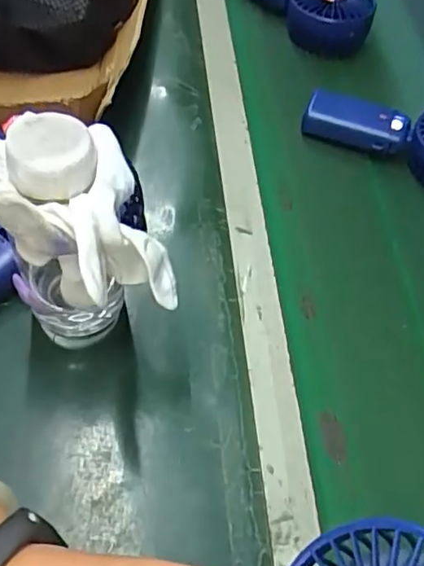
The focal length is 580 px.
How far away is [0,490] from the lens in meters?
0.279

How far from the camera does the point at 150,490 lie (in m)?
0.341

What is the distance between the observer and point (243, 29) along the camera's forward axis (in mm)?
684

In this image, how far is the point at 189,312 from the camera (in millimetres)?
408

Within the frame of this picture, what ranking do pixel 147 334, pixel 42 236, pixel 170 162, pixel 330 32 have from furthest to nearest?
pixel 330 32, pixel 170 162, pixel 147 334, pixel 42 236

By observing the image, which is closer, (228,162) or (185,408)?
(185,408)

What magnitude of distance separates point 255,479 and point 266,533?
3.1 centimetres

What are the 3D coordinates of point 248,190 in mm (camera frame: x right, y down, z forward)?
(31, -77, 490)

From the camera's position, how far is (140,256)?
30.3cm

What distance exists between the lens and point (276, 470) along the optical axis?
35.4 cm

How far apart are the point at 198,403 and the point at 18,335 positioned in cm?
13.3

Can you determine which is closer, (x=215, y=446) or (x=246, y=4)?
(x=215, y=446)

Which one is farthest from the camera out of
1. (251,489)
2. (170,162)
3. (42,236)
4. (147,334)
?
(170,162)

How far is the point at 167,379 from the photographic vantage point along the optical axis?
0.377m

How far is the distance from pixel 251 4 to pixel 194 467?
0.533 metres

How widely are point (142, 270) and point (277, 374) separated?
13.3cm

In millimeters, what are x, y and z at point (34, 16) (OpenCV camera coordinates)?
(-150, -224, 500)

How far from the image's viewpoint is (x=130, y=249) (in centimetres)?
30.0

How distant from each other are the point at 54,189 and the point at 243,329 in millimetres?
178

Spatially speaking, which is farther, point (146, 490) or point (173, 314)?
point (173, 314)

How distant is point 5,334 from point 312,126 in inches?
12.86

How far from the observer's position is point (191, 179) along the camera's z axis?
47.6cm

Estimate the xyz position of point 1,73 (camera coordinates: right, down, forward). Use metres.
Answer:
(-0.189, -0.186, 0.527)
